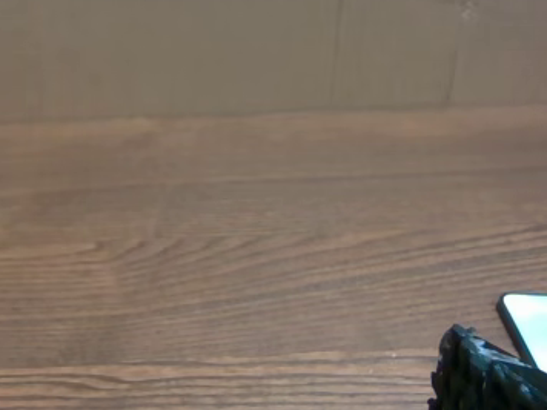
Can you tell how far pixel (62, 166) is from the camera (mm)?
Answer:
491
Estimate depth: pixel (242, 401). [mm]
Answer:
278
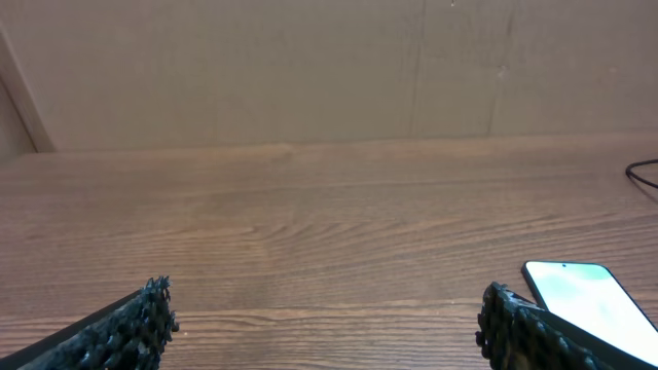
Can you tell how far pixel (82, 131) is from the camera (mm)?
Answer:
598
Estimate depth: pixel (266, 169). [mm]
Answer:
532
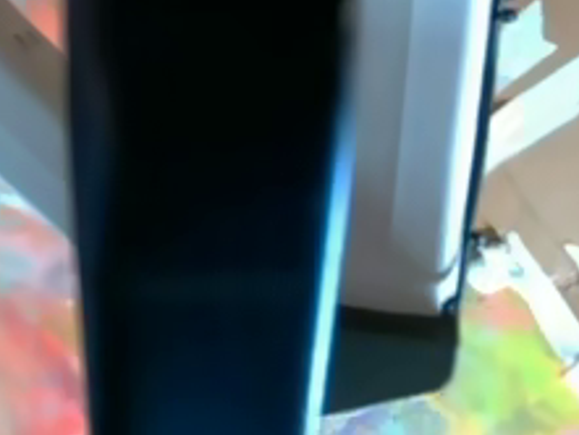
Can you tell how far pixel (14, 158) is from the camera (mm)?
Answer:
359
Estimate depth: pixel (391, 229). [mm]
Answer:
351
